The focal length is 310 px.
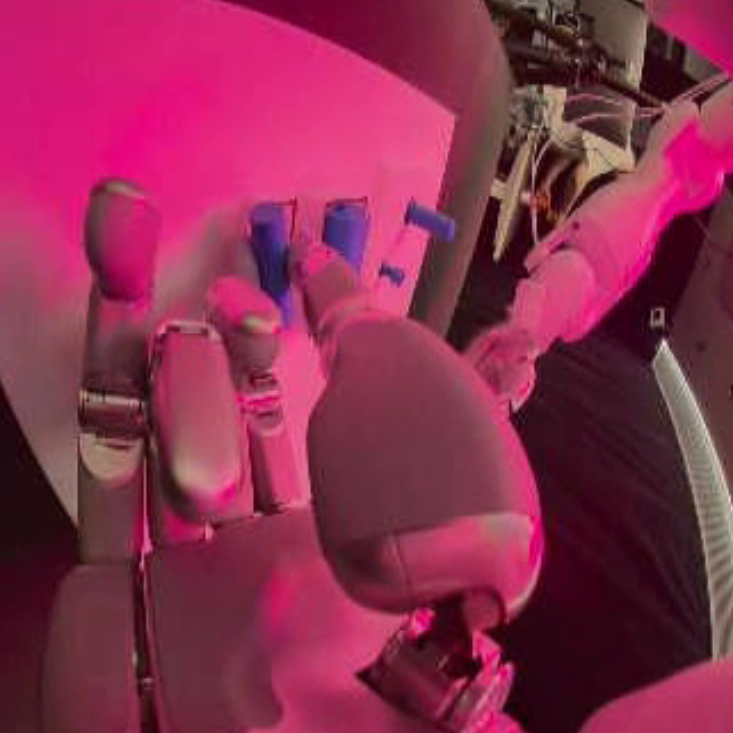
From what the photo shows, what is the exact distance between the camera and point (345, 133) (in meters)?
0.159

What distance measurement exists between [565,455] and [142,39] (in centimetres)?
160.0

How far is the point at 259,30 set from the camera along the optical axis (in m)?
0.088

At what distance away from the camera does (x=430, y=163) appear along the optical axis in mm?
279

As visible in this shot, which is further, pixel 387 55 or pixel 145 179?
pixel 387 55

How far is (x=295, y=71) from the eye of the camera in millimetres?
112

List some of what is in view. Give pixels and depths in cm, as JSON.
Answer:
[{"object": "board", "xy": [106, 85], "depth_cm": 5.3}]

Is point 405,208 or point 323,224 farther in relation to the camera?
point 405,208

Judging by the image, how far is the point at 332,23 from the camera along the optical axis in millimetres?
116

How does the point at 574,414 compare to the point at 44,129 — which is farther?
the point at 574,414

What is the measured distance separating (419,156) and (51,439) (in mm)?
302

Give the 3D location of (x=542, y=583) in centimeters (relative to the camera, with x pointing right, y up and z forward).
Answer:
(59.8, -56.6, 86.7)

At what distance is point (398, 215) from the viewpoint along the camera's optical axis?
0.254 m

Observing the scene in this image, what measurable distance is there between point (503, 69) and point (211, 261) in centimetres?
58.5

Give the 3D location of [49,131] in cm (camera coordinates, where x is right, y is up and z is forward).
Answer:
(-8.7, 5.3, 4.4)

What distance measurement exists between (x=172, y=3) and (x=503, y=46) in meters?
0.561

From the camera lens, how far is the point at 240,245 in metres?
0.128

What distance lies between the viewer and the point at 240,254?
0.131m
